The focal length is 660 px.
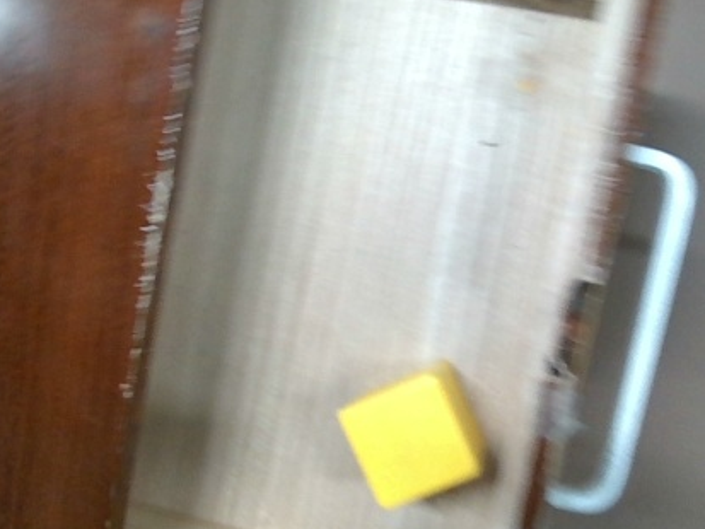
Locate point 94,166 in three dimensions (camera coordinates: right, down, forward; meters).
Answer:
(-0.108, -0.041, 0.296)

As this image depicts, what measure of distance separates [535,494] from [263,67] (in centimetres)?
25.4

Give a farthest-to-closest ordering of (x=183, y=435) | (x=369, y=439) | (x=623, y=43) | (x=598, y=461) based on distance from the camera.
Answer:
(x=598, y=461) > (x=183, y=435) > (x=369, y=439) > (x=623, y=43)

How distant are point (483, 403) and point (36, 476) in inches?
8.33

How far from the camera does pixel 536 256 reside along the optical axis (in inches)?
12.58

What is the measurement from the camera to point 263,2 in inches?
14.33

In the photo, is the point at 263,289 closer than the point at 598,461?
Yes

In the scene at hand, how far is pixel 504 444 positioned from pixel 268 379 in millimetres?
131

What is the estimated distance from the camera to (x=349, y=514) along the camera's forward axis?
348 millimetres

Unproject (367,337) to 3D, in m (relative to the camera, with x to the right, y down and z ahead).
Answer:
(0.008, 0.038, 0.347)

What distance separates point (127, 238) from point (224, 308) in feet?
0.301

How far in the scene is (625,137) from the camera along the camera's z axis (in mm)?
251

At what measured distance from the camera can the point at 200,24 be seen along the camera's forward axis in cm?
28.4

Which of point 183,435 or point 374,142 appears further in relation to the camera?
point 183,435

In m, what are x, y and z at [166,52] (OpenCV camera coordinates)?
(-0.074, -0.085, 0.283)

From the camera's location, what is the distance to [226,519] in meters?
0.371

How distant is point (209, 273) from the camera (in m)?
0.374

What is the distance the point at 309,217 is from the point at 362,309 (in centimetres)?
5.6

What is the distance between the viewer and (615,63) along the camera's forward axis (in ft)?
0.873

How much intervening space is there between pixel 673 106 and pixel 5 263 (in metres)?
0.377

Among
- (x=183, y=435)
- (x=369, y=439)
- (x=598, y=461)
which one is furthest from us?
(x=598, y=461)

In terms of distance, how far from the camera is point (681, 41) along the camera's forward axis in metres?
0.398
